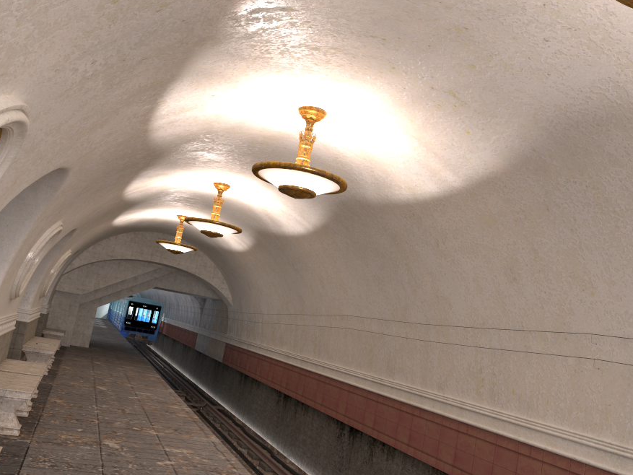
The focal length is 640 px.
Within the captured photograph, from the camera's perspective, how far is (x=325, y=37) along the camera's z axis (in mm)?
4966

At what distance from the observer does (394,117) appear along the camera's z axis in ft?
20.9

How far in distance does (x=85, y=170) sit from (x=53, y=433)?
10.7 feet

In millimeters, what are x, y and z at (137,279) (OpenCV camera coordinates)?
(-5956, 1411, 21505)

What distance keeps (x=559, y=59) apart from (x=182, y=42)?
8.57 feet

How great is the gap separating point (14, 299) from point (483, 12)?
7.31 meters

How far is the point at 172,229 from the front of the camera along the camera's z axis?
18.9 metres

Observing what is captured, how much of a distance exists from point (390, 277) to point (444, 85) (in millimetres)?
4672

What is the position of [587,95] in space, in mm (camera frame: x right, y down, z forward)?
(1973, -1033, 4625)

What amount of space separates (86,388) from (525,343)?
849 centimetres

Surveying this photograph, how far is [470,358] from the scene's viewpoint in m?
7.93

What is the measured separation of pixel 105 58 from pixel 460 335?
5734 mm

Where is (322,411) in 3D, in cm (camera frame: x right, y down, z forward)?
(11, 336, 1228)

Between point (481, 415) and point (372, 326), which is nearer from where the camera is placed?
point (481, 415)

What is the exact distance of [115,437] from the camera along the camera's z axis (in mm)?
8187

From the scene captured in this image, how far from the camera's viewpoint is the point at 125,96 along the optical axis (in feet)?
16.6

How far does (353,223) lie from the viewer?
383 inches

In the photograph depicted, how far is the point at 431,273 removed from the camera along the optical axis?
27.8 ft

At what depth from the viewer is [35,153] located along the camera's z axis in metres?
4.70

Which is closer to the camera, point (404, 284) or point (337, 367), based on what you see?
point (404, 284)

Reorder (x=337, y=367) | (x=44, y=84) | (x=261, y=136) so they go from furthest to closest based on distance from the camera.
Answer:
(x=337, y=367)
(x=261, y=136)
(x=44, y=84)

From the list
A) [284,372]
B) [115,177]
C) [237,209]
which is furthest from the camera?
[284,372]

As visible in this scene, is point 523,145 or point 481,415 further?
point 481,415
